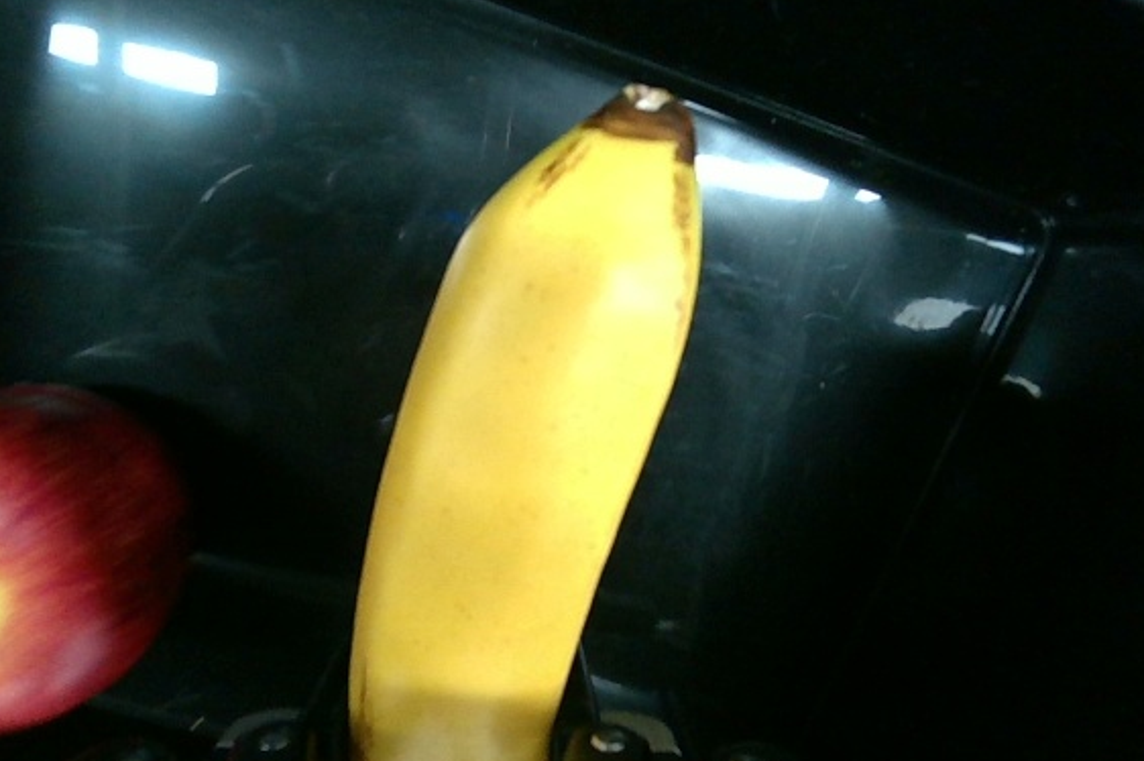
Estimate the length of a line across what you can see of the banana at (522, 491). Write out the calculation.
Actual size ≈ 3.6 cm
Edges: (390, 452), (620, 520)
Apparent size = √((620 - 390)² + (520 - 452)²) = 240 px
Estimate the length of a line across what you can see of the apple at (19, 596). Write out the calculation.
Actual size ≈ 7.3 cm
Edges: (19, 385), (19, 729)
Apparent size = 729 - 385 = 344 px
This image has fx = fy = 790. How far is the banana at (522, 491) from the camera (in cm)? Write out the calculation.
Depth = focal length × actual size / apparent size = 790 × 3.6 / 240 = 11.8 cm
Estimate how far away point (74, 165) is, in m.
0.191
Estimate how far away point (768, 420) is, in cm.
21.5
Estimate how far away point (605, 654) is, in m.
0.231
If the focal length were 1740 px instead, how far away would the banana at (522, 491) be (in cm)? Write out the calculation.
Depth = focal length × actual size / apparent size = 1740 × 3.6 / 240 = 26.1 cm
